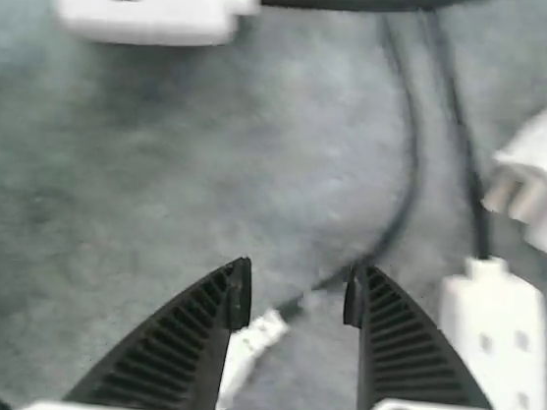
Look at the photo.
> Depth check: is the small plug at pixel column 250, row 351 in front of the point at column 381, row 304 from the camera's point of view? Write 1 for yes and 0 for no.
0
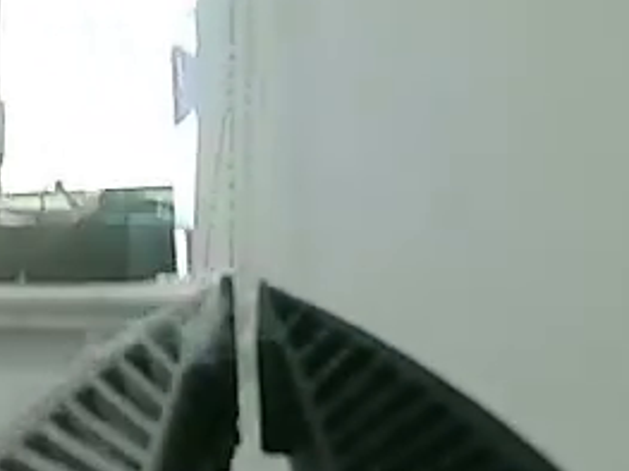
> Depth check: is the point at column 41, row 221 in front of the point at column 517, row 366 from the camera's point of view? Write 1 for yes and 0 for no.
0
